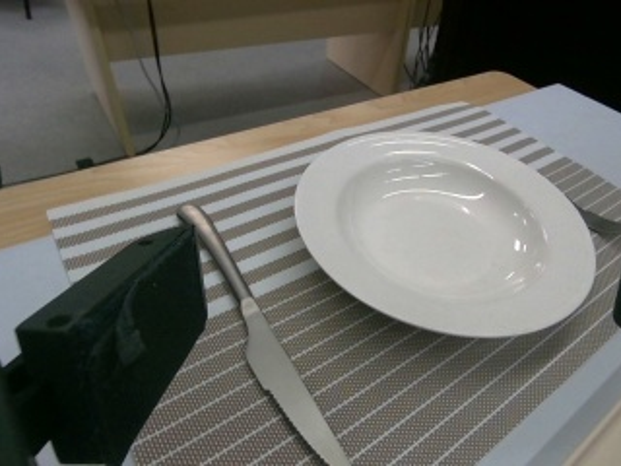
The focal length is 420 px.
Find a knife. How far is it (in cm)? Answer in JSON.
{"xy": [261, 350], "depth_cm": 24.0}
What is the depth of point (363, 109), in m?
0.519
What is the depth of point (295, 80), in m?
2.155
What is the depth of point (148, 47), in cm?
128.8
